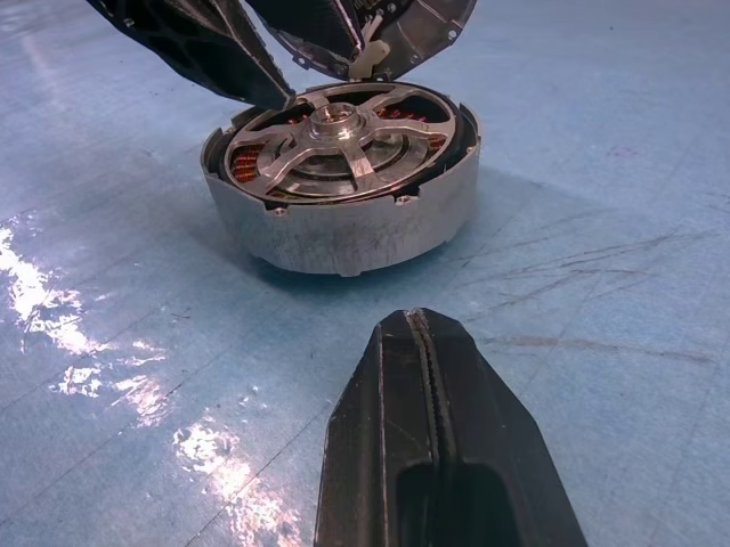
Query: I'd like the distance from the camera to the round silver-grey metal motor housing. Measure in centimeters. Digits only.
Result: 13.8
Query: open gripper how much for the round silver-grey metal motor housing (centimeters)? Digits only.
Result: 8.8
